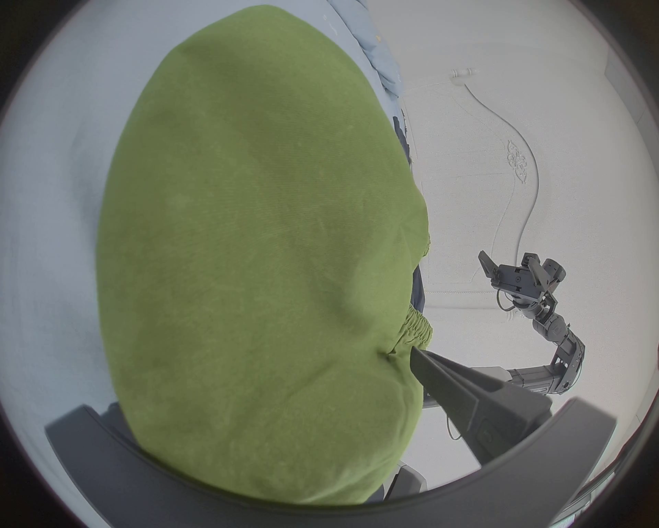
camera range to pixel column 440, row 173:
72.9 centimetres
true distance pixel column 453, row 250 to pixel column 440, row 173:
38.4 centimetres
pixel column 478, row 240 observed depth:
64.5 centimetres
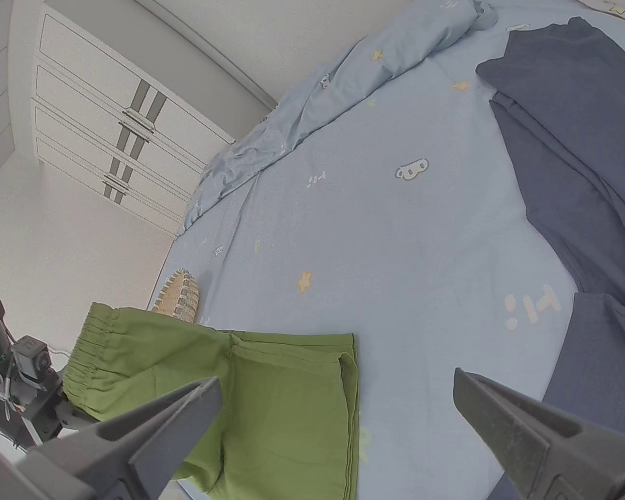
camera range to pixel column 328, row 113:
62.9 centimetres
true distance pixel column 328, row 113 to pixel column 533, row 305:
64.1 centimetres
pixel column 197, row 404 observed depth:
7.0 centimetres
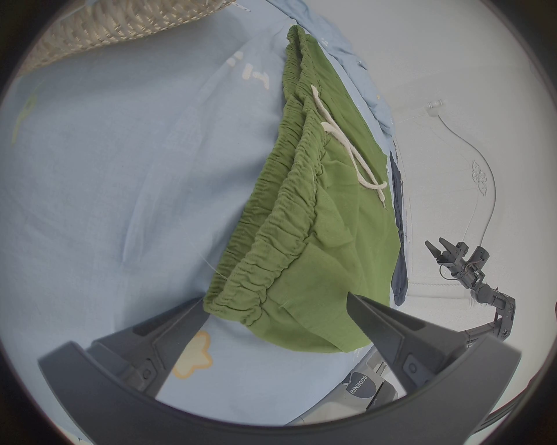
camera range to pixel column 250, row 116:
10.6 centimetres
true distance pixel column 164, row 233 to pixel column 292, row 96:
16.3 centimetres
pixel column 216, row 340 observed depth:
7.6 centimetres
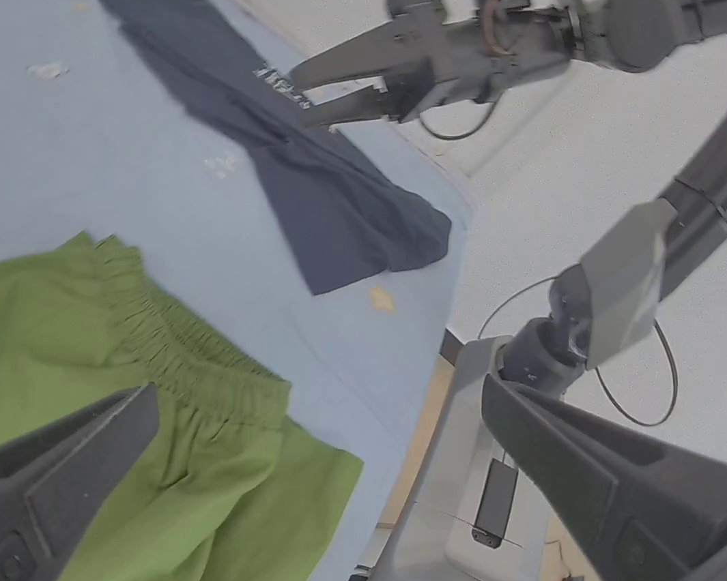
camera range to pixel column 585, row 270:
31.6 centimetres
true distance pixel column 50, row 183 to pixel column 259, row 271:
21.0 centimetres
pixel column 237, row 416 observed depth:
19.8 centimetres
